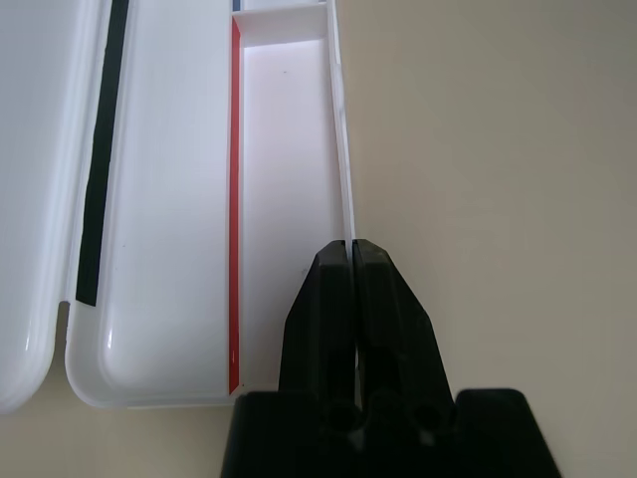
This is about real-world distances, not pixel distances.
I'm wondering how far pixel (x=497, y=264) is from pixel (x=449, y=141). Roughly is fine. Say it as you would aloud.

two inches

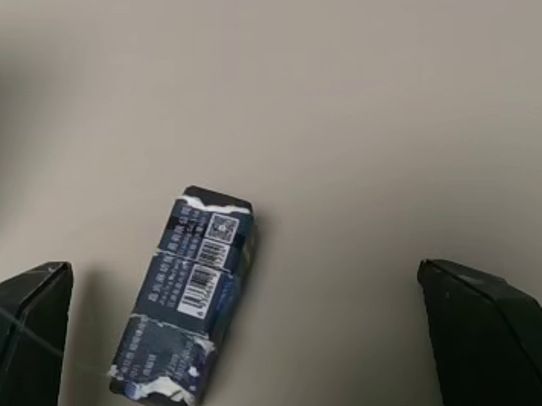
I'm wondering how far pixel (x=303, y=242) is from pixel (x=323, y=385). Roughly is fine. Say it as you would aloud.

one inch

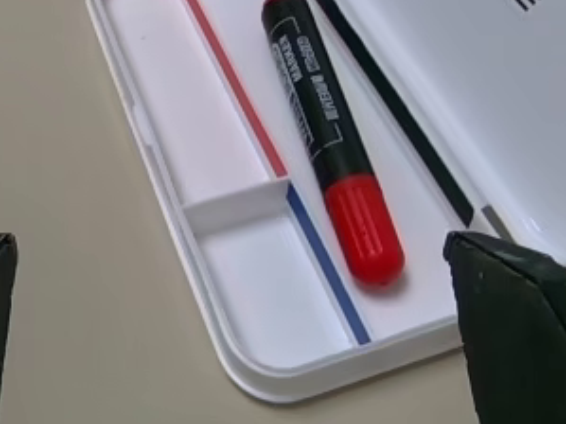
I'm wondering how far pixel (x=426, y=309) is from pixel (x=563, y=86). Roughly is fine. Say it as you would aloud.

three inches

